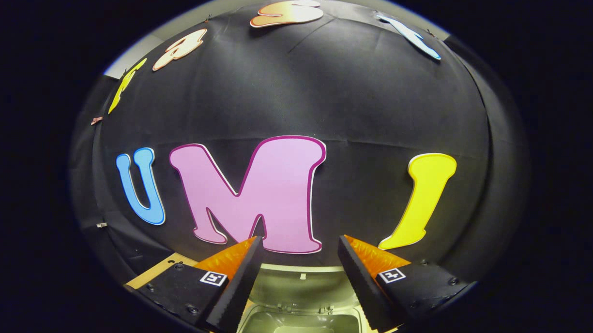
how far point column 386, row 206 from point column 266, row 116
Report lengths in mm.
Straight line: 296 mm.
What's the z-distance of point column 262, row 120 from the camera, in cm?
25.1 cm.
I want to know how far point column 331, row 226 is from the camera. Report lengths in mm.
I'd say 289 mm.
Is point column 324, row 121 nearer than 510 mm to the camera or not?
Yep
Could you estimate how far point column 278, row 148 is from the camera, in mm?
256 mm, roughly.
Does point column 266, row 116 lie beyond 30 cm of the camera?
Nope
